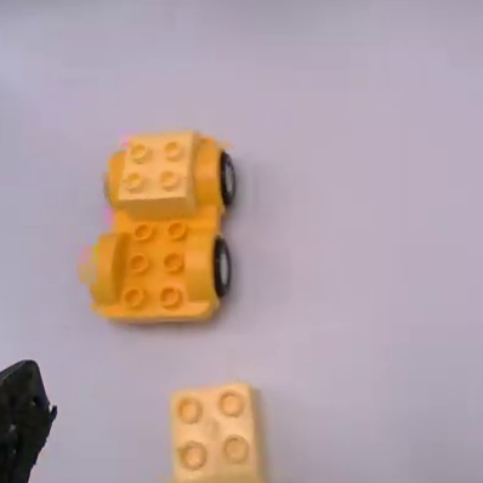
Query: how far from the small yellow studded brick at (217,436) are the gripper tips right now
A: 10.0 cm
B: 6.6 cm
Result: A
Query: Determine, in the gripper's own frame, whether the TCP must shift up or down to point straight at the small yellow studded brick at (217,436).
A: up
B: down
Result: B
